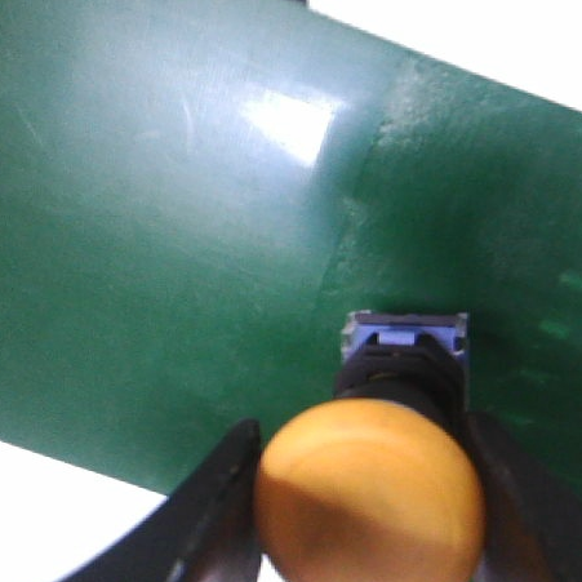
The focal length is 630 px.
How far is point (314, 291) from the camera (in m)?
0.183
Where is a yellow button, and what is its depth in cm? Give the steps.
Pixel: (369, 515)
Edges: (254, 508), (483, 508)
Span in pixels = 483 - 254 = 229 px
Physical span ≈ 3.4 cm
Distance = focal length · physical span / span in pixels = 630 · 3.4 / 229 = 9.4 cm
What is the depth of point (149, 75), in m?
0.174
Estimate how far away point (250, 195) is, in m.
0.179
